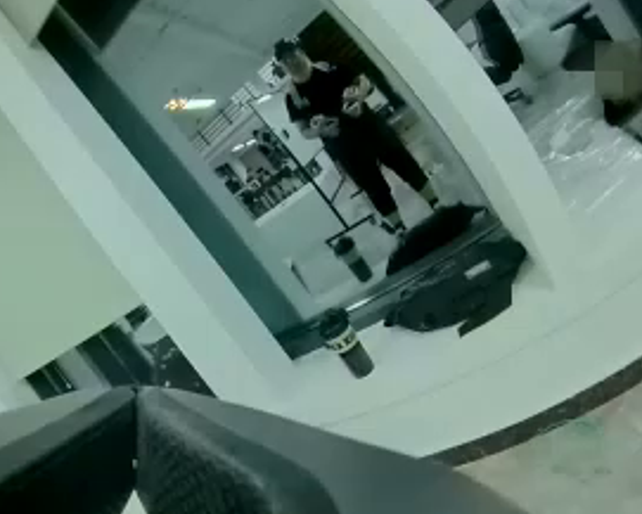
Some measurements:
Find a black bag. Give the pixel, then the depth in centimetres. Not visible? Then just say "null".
446,278, 96.9 cm
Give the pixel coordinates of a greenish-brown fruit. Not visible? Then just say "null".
null
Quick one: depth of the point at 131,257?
~92.6 cm
